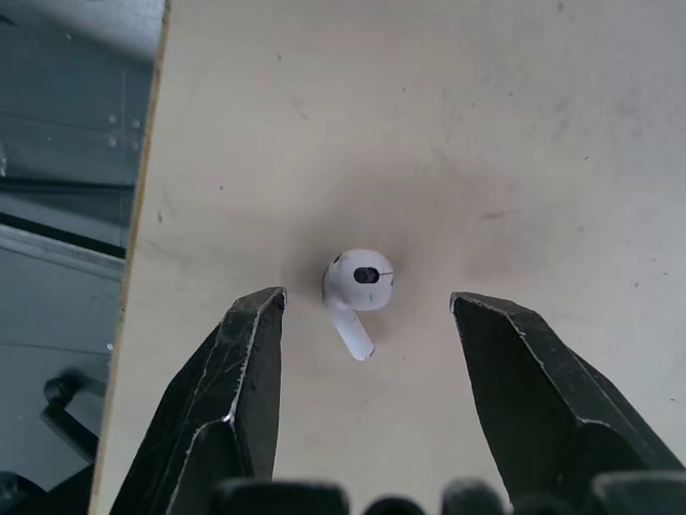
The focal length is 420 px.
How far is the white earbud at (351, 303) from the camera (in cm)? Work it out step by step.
Real size: about 2.4 cm
Edges: (341, 335), (368, 250)
Size in the image = sqrt((368 - 341)^2 + (335 - 250)^2) = 89 px
Depth = focal length * real size / size in the image = 420 * 2.4 / 89 = 11.3 cm
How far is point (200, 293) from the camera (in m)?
0.108
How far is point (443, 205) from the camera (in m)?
0.105
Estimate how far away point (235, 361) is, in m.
0.068
